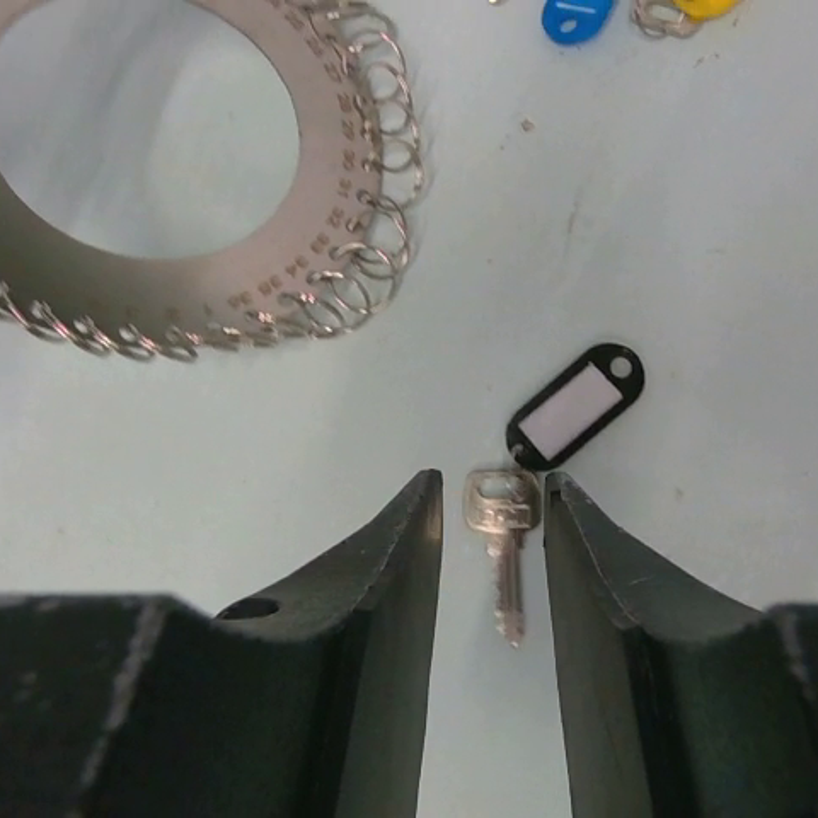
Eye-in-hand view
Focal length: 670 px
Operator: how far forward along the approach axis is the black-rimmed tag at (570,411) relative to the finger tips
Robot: 4.6 cm
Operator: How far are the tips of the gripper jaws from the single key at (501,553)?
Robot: 5.7 cm
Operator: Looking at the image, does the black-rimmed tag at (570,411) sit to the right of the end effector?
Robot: Yes
